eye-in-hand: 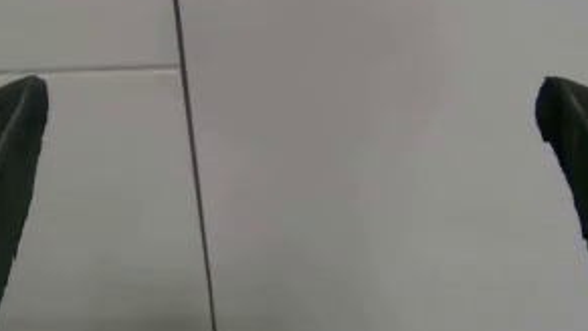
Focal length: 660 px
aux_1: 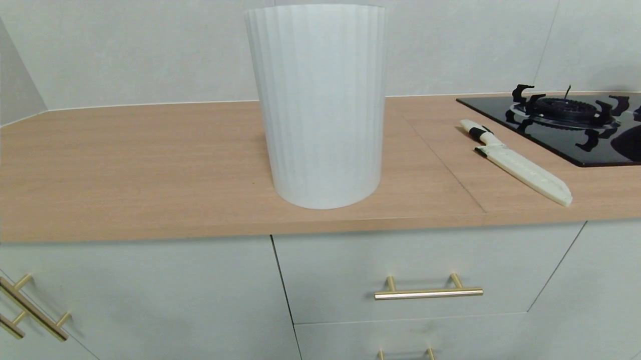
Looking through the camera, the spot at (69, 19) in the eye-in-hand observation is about 11.6 in away.
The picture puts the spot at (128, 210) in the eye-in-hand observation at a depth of 15.5 in.
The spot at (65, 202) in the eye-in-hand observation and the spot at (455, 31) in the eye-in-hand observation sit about 9.3 in from each other.
